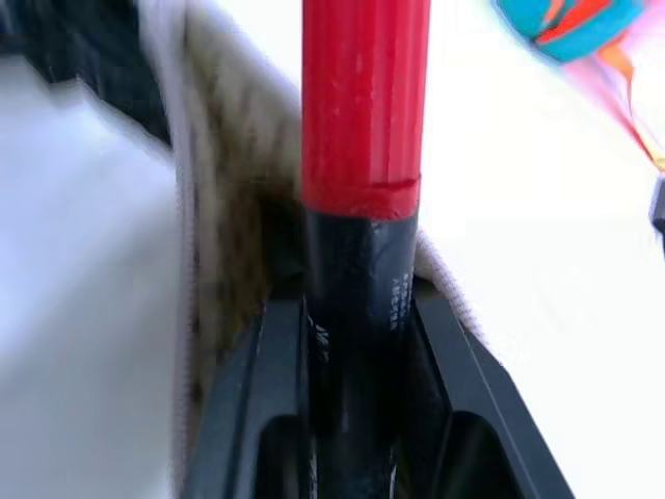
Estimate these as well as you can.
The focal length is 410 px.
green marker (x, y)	Not in this picture
